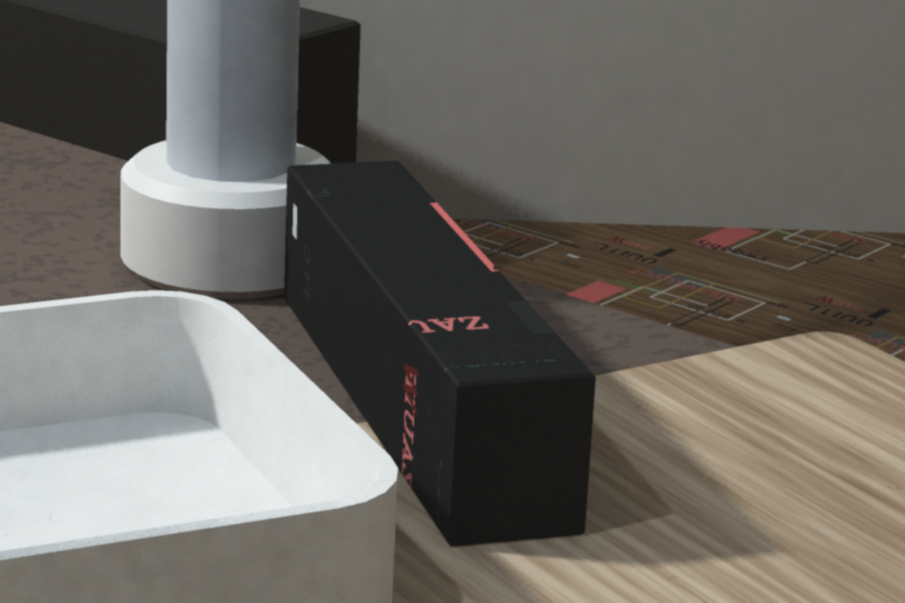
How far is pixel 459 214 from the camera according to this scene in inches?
131.31

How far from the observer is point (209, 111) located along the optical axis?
784mm

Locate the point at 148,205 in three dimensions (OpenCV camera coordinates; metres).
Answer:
(-0.094, -0.030, 0.788)

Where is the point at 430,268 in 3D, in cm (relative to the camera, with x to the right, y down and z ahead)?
(-0.6, -0.9, 69.5)

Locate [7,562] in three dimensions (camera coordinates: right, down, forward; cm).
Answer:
(-9.3, 5.5, 53.5)

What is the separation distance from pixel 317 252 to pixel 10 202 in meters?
0.168

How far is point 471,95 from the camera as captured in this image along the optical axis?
10.760 feet

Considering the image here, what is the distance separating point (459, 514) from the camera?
63.2 cm

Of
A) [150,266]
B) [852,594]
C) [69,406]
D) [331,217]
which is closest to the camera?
[852,594]

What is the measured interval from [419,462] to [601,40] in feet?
8.659

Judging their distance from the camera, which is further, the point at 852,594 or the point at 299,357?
the point at 299,357

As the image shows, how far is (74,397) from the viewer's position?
2.255ft

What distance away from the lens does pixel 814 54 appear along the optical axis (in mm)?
3277

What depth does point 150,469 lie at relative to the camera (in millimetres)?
663

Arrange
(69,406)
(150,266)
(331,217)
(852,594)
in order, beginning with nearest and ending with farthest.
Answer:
(852,594), (69,406), (331,217), (150,266)

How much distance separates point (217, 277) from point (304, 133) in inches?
79.43

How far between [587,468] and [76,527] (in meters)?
0.127

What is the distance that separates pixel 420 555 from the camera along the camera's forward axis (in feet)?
2.066

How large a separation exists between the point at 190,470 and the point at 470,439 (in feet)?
0.271

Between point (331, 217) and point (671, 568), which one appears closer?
point (671, 568)

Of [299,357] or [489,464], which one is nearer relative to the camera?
[489,464]

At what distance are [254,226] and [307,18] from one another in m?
2.062

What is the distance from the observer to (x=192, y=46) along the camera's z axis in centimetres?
77.9
